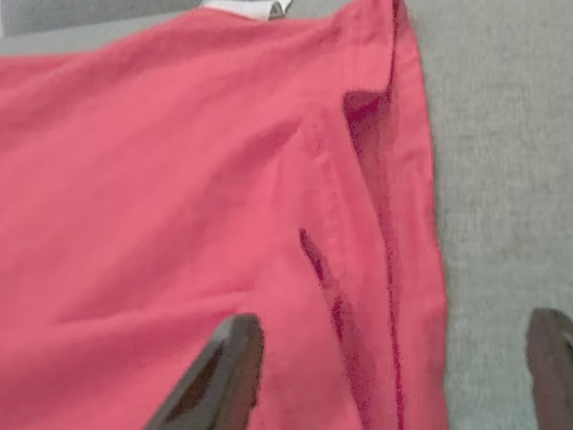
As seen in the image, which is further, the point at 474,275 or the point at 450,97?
the point at 450,97

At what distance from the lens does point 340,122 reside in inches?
7.37

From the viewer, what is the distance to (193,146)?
20.8 cm

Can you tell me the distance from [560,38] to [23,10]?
386 mm

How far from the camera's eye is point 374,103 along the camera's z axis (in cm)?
20.5

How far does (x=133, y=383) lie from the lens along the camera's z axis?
149 millimetres

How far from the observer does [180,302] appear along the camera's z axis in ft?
0.522

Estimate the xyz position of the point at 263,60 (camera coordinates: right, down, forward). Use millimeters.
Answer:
(-7, -52, 234)

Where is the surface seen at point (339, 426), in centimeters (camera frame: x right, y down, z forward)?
(1.0, 4.1, 12.3)

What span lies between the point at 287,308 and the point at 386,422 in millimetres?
34

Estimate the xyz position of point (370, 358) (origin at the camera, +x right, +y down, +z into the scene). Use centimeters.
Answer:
(1.7, 3.0, 13.6)

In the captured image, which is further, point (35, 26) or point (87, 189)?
point (35, 26)

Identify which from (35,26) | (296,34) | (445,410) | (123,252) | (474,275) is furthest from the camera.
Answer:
(35,26)

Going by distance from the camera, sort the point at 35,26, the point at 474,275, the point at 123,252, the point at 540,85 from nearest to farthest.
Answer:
1. the point at 474,275
2. the point at 123,252
3. the point at 540,85
4. the point at 35,26

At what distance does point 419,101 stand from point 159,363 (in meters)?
0.110

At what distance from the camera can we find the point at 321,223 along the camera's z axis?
0.165 meters

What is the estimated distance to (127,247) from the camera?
0.177 m

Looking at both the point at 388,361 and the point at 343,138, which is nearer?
the point at 388,361

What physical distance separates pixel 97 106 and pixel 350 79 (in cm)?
8.7

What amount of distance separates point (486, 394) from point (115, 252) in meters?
0.101

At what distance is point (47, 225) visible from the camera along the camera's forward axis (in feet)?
0.645

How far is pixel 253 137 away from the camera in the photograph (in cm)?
19.8

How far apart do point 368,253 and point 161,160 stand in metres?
0.080
